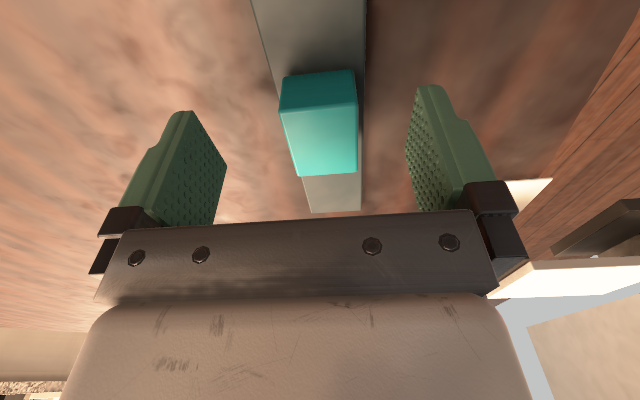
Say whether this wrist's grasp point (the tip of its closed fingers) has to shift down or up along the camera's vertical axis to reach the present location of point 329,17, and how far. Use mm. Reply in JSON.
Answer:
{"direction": "up", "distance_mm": 49}

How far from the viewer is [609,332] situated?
3.918m

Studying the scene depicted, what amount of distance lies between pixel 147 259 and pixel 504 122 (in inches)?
8.31

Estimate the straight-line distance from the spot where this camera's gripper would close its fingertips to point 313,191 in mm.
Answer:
105

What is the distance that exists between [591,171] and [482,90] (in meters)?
1.831

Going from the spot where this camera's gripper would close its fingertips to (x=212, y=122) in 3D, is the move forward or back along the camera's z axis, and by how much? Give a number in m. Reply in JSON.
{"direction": "forward", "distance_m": 0.050}

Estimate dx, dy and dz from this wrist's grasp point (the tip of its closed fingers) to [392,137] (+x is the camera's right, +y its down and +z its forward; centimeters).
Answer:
(5.7, -1.2, 6.1)

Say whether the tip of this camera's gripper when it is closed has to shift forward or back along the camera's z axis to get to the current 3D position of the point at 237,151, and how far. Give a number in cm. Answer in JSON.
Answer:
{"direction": "forward", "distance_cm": 7.3}

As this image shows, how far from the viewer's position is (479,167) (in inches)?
3.16

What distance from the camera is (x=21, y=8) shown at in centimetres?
12.2

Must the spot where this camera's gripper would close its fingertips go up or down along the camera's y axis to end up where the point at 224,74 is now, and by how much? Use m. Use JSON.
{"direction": "up", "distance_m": 0.038}

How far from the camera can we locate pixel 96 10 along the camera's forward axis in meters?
0.123

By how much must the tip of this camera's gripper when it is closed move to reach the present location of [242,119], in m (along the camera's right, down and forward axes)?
(-0.045, -0.020, 0.048)

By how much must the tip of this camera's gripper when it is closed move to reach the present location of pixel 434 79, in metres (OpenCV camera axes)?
(0.071, -0.036, 0.025)

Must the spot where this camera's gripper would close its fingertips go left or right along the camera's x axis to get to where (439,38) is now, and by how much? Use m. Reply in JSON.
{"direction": "right", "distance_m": 0.066}

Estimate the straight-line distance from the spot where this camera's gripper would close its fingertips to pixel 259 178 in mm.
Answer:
111

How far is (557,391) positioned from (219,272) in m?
7.615

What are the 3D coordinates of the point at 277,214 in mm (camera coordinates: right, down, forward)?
(-44, 15, 277)

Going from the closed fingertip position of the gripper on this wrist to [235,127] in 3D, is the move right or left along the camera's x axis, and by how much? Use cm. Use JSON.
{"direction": "left", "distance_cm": 5.1}

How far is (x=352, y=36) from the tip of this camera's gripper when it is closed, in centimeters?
4.9
